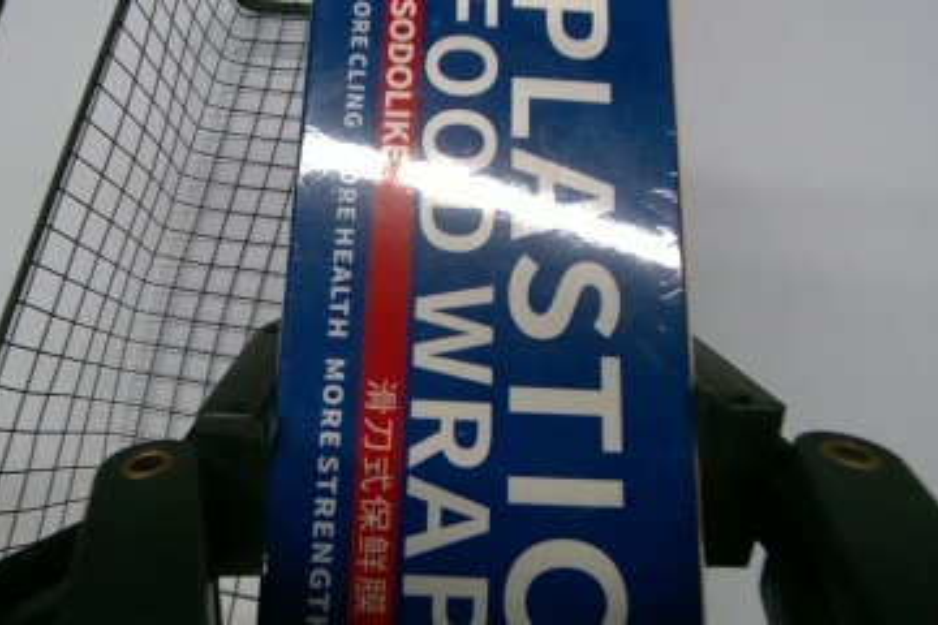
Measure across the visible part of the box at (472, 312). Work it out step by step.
True span ≈ 4.4 cm
Opposite edges: (285, 312), (683, 312)
Span in the image = 683 − 285 = 398 px
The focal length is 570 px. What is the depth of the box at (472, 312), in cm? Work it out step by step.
Depth = focal length × true span ÷ span in the image = 570 × 4.4 ÷ 398 = 6.3 cm
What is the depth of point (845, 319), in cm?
21.9
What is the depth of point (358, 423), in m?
0.060
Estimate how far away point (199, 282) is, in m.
0.248
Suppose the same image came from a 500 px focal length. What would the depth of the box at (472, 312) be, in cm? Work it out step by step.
Depth = focal length × true span ÷ span in the image = 500 × 4.4 ÷ 398 = 5.5 cm
